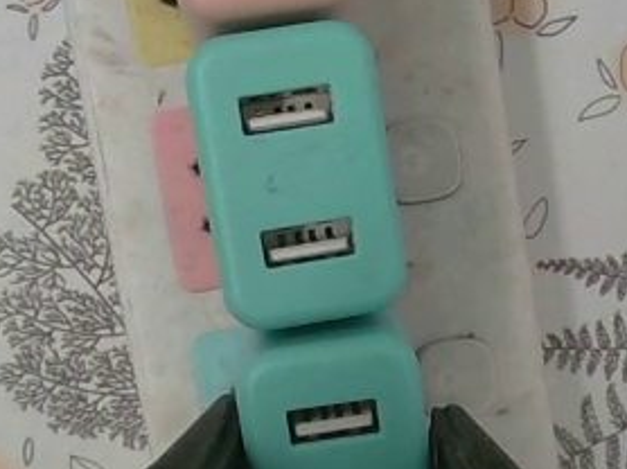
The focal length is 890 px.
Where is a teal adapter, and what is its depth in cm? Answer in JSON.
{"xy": [287, 109], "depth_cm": 12.2}
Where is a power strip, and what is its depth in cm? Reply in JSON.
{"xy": [463, 312], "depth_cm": 17.0}
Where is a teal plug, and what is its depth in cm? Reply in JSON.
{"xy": [332, 395], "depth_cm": 12.5}
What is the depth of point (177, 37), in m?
0.156
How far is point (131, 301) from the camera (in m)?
0.166
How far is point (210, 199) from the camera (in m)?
0.122
